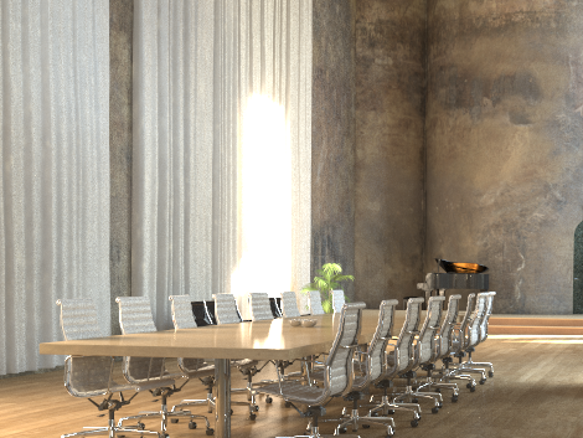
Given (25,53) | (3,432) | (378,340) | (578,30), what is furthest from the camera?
(578,30)

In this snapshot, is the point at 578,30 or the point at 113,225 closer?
the point at 113,225

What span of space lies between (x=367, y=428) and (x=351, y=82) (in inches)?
746

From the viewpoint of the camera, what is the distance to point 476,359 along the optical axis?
15593 millimetres

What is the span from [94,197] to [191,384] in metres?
3.47

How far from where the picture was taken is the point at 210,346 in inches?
259

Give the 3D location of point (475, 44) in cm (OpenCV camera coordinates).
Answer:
(438, -414, 2606)

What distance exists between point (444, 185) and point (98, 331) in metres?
19.7

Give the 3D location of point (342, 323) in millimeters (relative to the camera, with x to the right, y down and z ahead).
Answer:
(316, 642, 6712)

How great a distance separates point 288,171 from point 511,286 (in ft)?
22.5

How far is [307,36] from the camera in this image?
2284cm

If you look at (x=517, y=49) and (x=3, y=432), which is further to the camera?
(x=517, y=49)

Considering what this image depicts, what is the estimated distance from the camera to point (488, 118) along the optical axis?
25758mm

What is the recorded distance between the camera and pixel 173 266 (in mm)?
16659

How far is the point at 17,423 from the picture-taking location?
8855 mm

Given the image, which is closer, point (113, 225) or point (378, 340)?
point (378, 340)

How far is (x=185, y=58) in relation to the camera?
1722 centimetres

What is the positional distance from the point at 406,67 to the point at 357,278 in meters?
5.42

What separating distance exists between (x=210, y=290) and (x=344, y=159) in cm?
890

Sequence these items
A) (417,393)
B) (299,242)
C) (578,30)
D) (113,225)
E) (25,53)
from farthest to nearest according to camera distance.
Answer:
(578,30) > (299,242) > (113,225) > (25,53) > (417,393)

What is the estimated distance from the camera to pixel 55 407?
9.92m

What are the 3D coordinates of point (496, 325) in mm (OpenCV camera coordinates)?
(4388, 2273, 22991)

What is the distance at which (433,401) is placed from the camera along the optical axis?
10.2 metres
